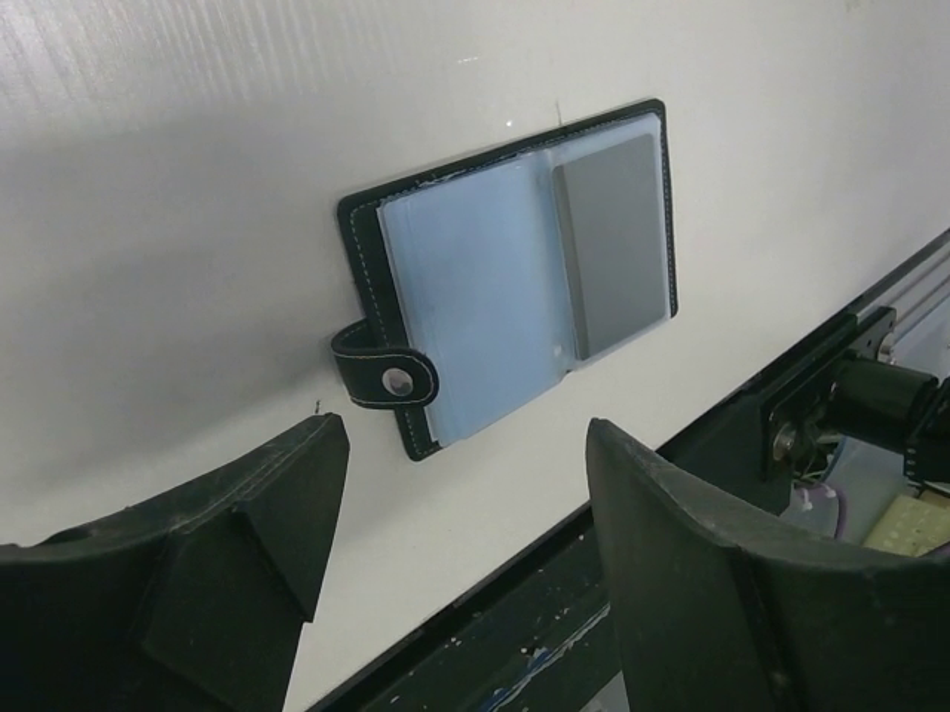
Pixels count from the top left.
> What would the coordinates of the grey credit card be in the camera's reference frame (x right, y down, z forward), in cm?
(5.2, -7.0, 23.8)
